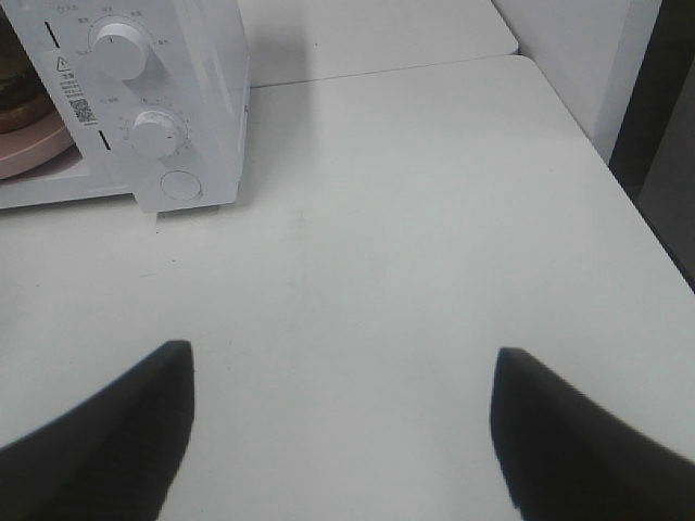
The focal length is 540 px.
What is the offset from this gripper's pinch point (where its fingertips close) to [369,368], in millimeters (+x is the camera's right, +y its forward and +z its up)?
(16, 286, -64)

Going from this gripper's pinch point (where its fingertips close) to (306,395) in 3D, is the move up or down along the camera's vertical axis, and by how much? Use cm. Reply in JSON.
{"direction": "down", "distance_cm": 8.1}

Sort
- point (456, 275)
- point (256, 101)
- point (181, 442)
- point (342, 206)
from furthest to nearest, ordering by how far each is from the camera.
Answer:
1. point (256, 101)
2. point (342, 206)
3. point (456, 275)
4. point (181, 442)

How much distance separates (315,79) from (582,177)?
346 millimetres

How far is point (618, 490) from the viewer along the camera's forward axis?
0.248 ft

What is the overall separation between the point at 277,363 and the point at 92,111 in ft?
0.81

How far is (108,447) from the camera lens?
7.5 cm

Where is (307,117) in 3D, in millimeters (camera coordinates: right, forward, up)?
(-48, 636, 144)

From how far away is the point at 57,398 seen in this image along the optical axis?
41.4 cm

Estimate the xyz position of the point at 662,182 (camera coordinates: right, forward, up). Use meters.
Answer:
(0.718, 1.253, 0.133)

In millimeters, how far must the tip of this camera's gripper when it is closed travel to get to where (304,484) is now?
266

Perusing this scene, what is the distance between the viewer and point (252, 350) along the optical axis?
427mm

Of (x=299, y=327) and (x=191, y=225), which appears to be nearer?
(x=299, y=327)

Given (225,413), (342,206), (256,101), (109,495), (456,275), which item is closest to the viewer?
(109,495)

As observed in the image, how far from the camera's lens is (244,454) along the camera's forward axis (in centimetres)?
37.1

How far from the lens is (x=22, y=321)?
0.47 m

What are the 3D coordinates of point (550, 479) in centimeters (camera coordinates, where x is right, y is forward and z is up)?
(3.5, 9.6, -4.2)

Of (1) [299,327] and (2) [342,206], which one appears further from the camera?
(2) [342,206]

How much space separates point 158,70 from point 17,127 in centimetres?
24.1

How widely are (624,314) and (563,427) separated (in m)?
0.37

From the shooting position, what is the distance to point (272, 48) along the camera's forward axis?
2.480ft

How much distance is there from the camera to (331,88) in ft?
2.21

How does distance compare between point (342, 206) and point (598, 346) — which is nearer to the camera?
point (598, 346)

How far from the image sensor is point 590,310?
42.4 cm

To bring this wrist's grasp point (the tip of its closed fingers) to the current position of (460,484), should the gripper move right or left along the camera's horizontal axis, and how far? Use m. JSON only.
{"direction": "right", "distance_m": 0.070}

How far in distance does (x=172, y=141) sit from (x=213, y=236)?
0.11m

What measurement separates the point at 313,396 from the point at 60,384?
0.649 ft
